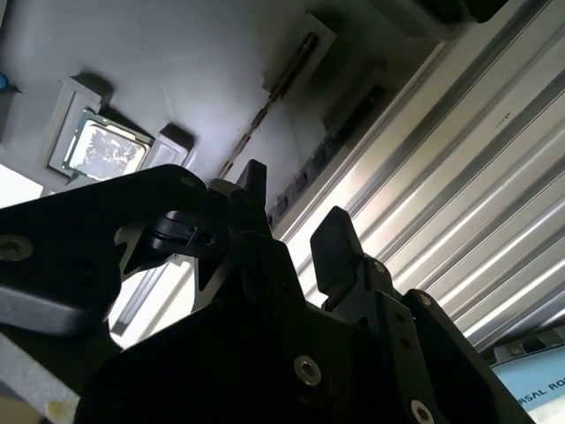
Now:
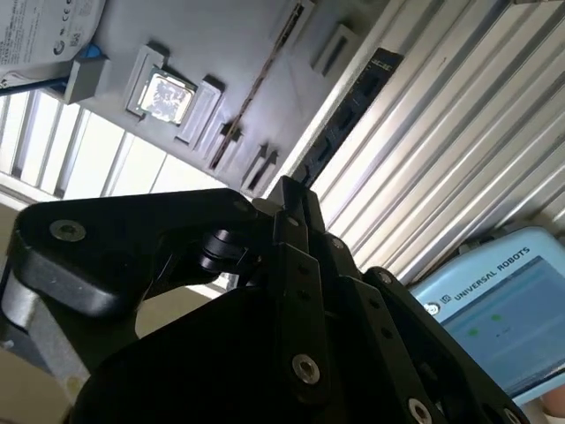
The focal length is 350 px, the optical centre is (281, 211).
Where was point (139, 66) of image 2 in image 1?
[63, 108]
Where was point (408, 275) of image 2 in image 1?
hidden
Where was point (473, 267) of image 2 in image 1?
[516, 383]
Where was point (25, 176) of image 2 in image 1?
out of view
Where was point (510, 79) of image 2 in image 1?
out of view
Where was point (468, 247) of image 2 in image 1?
[508, 352]
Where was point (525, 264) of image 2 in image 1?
out of view
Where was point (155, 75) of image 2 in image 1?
[89, 123]
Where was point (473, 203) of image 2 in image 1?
[518, 298]
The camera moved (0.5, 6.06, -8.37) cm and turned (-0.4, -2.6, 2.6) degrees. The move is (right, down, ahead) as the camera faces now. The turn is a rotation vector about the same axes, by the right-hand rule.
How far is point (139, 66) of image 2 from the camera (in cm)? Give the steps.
Same point in image 1: (63, 108)
Lens distortion: small
With the camera's turn undone = (63, 108) rotated by (0.4, 2.6, -2.6) degrees = (80, 118)
Disparity in x = 80 - 139 = -59 px
Pixels from centre = 80 - 281 = -201 px
Depth = (focal length × move right - pixels from centre × move ahead) / disparity = (350 × 0.5 - (-201) × (-8.37)) / (-59) = (175 - 1682.37) / (-59) = -1507.37 / (-59) = 25.5 cm
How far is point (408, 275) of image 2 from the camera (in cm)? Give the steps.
Same point in image 1: hidden, so can't triangulate
Depth by eye ≈ 36.6 cm
